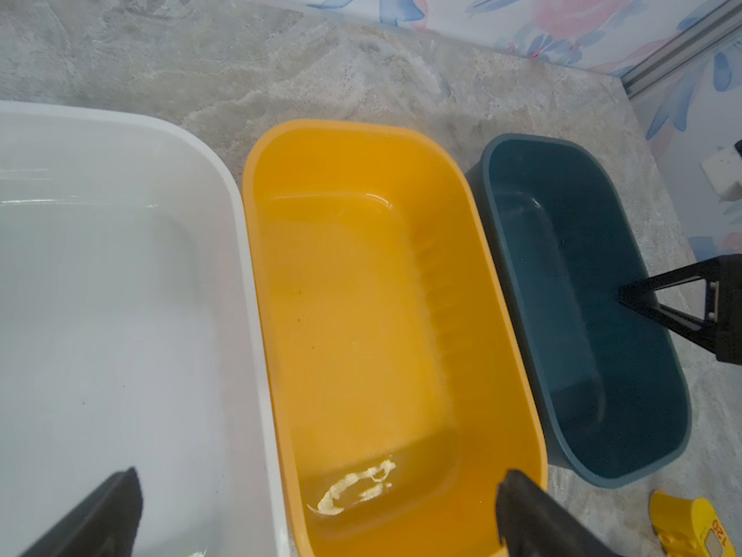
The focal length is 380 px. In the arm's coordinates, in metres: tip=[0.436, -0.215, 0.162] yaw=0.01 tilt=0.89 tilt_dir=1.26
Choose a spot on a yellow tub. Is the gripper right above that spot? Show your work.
Yellow tub: pixel (404, 409)
Spot straight below the gripper: (223, 455)
Error right in the picture: about 0.126 m
Error up in the picture: about 0.025 m
Picture right, in the arm's axes = (cos(yaw), sin(yaw)) = (cos(0.01), sin(0.01)) = (1.000, 0.010)
Picture up, in the arm's axes = (-sin(yaw), cos(yaw)) = (-0.010, 1.000)
Move = error right * picture right + error up * picture up = 0.126 * (1.000, 0.010) + 0.025 * (-0.010, 1.000) = (0.126, 0.026) m
Target = tip + move = (0.436, -0.215) + (0.126, 0.026) = (0.562, -0.189) m
Distance to move = sqrt(0.126^2 + 0.026^2) = 0.129 m
Lined up (within 0.02 m)? 0.129 >= 0.02, so no
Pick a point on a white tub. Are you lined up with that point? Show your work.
White tub: pixel (20, 335)
Spot straight below the gripper: (223, 455)
Error right in the picture: about -0.107 m
Error up in the picture: about 0.056 m
Picture right, in the arm's axes = (cos(yaw), sin(yaw)) = (cos(0.01), sin(0.01)) = (1.000, 0.010)
Picture up, in the arm's axes = (-sin(yaw), cos(yaw)) = (-0.010, 1.000)
Move = error right * picture right + error up * picture up = -0.107 * (1.000, 0.010) + 0.056 * (-0.010, 1.000) = (-0.108, 0.055) m
Target = tip + move = (0.436, -0.215) + (-0.108, 0.055) = (0.328, -0.160) m
Distance to move = sqrt((-0.108)^2 + 0.055^2) = 0.121 m
Lined up (within 0.02 m)? 0.121 >= 0.02, so no
